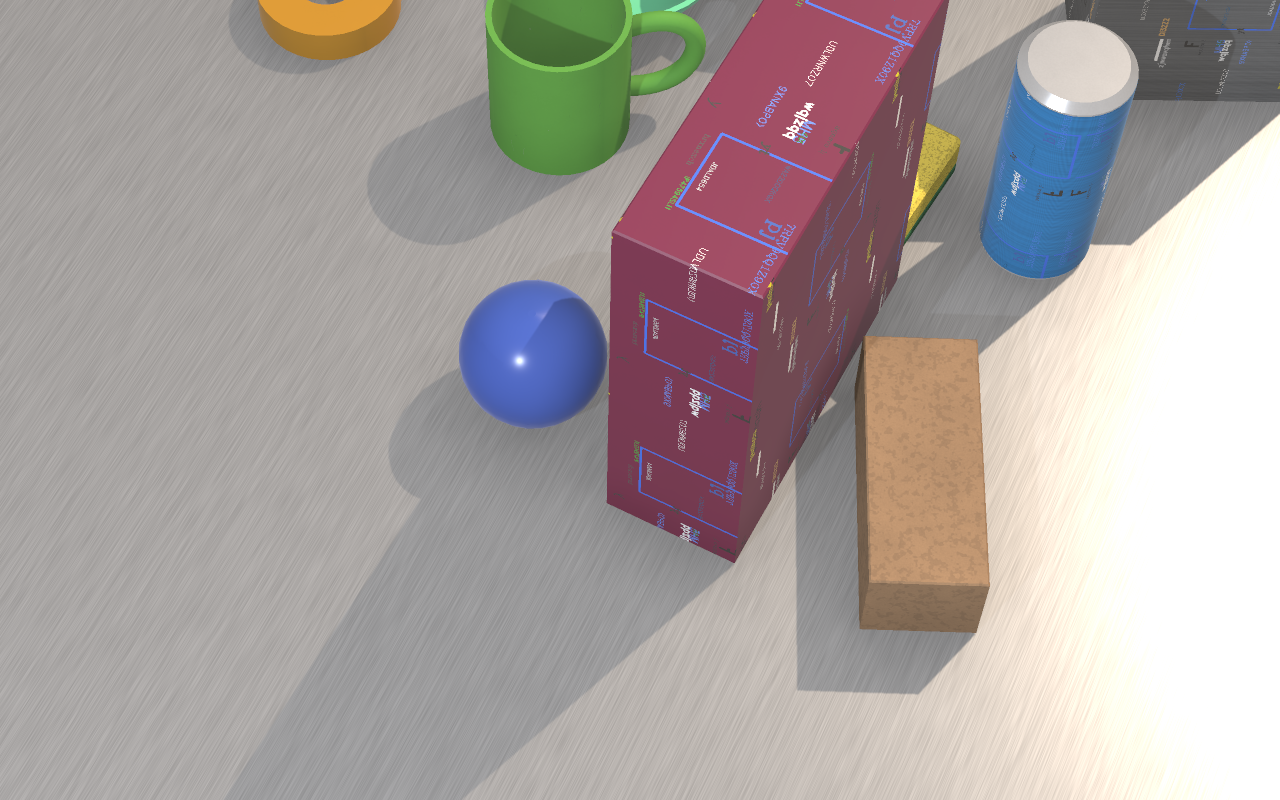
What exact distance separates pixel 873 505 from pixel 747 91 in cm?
20.0

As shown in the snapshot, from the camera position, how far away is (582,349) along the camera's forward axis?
113.5cm

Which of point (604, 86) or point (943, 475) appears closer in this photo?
point (943, 475)

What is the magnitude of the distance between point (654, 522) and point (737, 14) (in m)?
0.297

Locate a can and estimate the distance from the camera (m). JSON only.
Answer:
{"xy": [1057, 147], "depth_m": 1.134}

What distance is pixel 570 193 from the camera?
1.247 meters

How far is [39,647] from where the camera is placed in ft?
3.662

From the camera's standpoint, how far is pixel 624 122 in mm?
1251

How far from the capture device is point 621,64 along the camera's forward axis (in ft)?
3.956

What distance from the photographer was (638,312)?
1.014 m

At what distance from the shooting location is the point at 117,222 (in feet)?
4.044

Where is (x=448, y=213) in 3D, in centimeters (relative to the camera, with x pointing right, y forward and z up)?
(-9.2, 123.9, 8.9)

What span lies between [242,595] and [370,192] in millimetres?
222

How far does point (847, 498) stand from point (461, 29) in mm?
324

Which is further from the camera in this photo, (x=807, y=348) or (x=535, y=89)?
(x=535, y=89)

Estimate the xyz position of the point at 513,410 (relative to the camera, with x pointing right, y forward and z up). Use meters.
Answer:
(-0.056, 1.139, -0.005)

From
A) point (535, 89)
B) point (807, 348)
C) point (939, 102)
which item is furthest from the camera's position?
point (939, 102)

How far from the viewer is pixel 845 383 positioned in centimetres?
119.4
